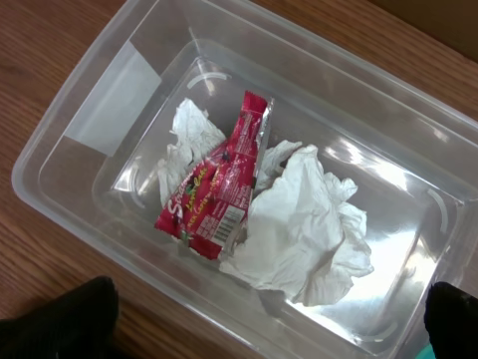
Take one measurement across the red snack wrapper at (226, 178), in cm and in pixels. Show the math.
True size ≈ 12.9 cm
Edges: (187, 243), (270, 107)
Size in the image = √((270 − 187)² + (243 − 107)²) = 159 px
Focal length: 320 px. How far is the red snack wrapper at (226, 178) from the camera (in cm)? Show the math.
Distance from the camera = focal length × true size / size in the image = 320 × 12.9 / 159 = 26.0 cm
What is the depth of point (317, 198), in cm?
25.7
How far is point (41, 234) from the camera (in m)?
0.295
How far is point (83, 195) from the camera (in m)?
0.277
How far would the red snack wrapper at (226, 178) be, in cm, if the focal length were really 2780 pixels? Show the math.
Distance from the camera = focal length × true size / size in the image = 2780 × 12.9 / 159 = 225.5 cm
